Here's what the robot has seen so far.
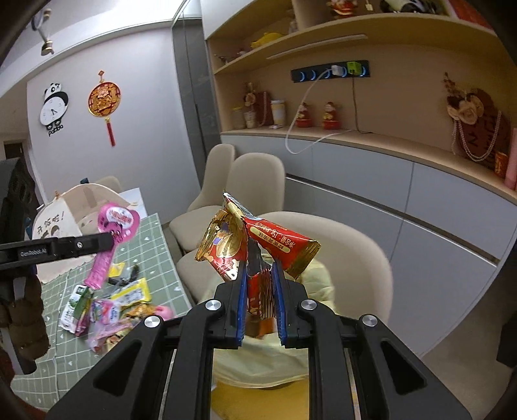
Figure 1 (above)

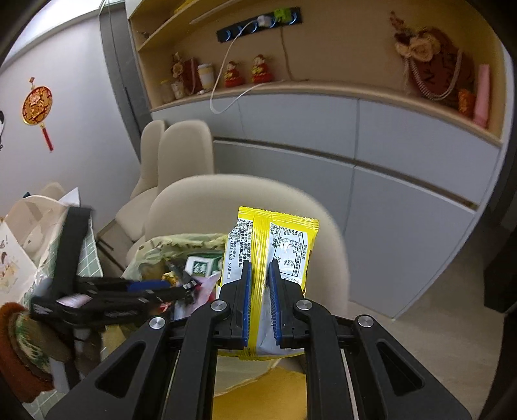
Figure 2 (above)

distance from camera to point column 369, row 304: 0.838 m
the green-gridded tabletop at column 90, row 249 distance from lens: 0.391 m
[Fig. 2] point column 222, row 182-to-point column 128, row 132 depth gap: 1.279 m
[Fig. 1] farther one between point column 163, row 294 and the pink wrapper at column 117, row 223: Point column 163, row 294
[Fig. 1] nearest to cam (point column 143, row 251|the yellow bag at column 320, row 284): The yellow bag at column 320, row 284
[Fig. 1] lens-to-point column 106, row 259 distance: 0.156 m
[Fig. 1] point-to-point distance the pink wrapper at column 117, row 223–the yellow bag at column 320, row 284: 0.315 m
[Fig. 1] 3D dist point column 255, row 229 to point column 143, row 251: 0.561 m
